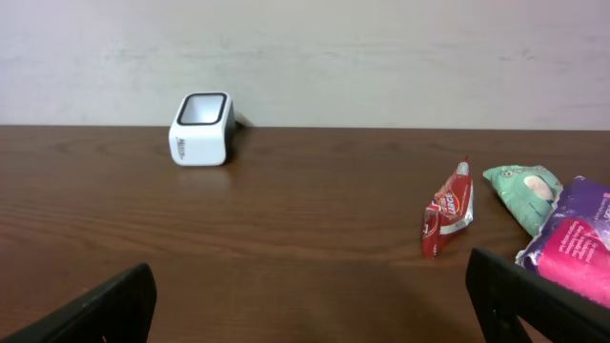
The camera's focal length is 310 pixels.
Query: Is 30in more than the distance from the fingertips to the green pack? Answer yes or no.
Result: yes
Query: Which way must you shift to be aligned with the red snack packet: left or right?
Result: right
Query: Would moving the gripper 6.6in in its pointing direction leave it still before the red snack packet? Answer yes or no.
Result: yes
